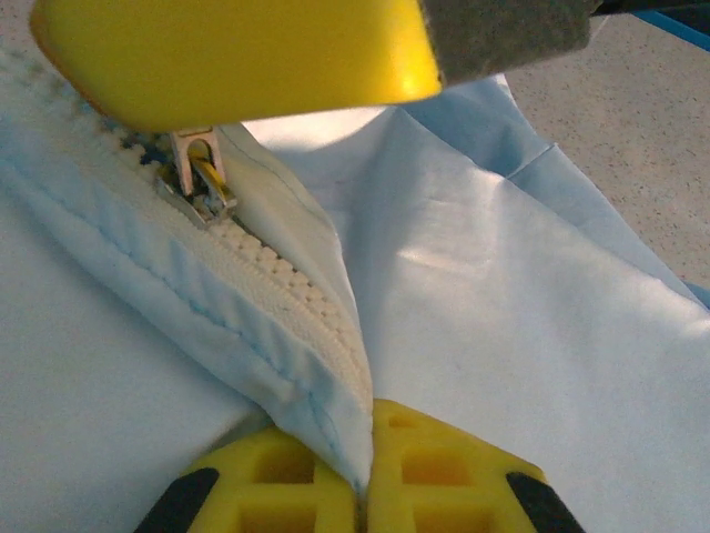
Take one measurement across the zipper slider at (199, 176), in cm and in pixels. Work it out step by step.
Real span ≈ 1.2 cm
Endpoints: (158, 190), (223, 169)
Apparent span = √((223 − 158)² + (190 − 169)²) = 68 px
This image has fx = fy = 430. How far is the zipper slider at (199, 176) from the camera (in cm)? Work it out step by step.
Depth = focal length × real span / apparent span = 430 × 1.2 / 68 = 7.6 cm
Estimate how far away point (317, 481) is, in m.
0.062
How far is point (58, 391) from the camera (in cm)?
7.6
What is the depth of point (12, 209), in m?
0.077
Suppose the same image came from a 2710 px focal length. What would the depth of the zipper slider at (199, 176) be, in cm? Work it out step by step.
Depth = focal length × real span / apparent span = 2710 × 1.2 / 68 = 47.8 cm
